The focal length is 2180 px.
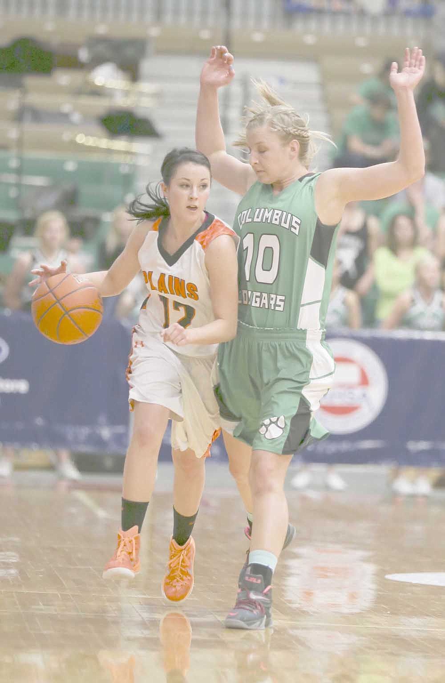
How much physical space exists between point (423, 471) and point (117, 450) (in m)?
2.66

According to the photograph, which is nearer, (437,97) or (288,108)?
(288,108)

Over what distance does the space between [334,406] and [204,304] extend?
923 centimetres

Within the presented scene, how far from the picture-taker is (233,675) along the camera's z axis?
21.1 feet

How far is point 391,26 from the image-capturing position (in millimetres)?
34766

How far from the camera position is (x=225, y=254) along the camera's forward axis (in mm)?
8217

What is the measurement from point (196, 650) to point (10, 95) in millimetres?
21889

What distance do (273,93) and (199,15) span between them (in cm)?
2659

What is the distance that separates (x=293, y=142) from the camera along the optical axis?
8.34 meters

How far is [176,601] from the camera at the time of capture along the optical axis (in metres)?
8.58

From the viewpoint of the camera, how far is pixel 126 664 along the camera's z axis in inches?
259

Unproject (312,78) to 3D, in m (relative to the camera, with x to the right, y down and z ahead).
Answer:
(1.30, -3.81, 31.53)

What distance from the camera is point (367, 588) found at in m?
9.75

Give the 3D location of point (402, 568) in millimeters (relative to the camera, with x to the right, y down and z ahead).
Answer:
(903, 1142, 10944)

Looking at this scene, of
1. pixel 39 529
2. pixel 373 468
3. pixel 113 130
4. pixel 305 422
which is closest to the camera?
pixel 305 422

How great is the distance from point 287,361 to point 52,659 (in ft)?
6.38

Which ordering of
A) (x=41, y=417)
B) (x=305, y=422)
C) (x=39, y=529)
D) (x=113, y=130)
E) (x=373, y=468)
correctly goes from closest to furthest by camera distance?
(x=305, y=422), (x=39, y=529), (x=41, y=417), (x=373, y=468), (x=113, y=130)

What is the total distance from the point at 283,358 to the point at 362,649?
134 cm

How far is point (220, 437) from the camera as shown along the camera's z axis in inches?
712

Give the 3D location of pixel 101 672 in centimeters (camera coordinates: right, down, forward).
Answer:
(-35, 97, 638)

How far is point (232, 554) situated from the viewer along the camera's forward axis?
11292mm

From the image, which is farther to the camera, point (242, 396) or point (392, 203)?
point (392, 203)

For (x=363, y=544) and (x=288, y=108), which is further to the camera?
(x=363, y=544)
